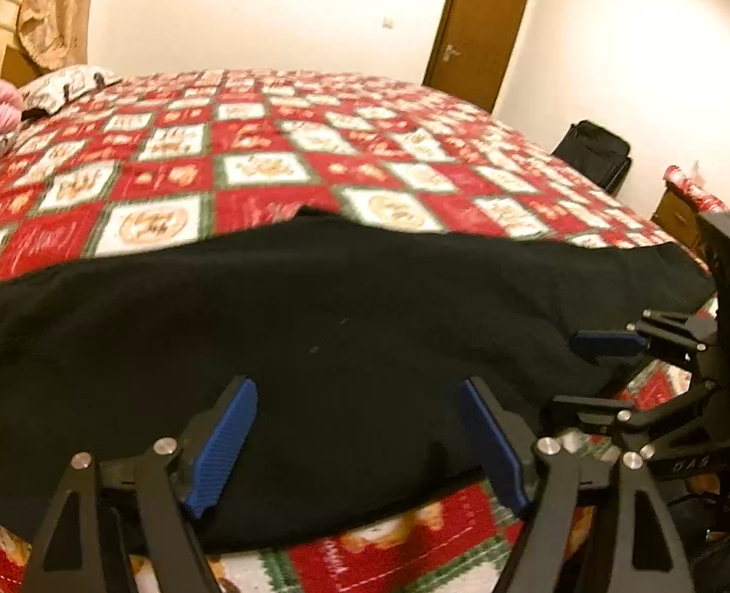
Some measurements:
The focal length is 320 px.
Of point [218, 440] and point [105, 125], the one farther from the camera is point [105, 125].
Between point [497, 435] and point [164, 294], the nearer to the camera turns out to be point [497, 435].
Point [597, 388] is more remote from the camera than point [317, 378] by 0.04 m.
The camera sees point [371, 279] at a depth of 0.17 m.
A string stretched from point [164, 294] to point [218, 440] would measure 0.08 m.
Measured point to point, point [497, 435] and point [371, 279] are 0.11 m apart.
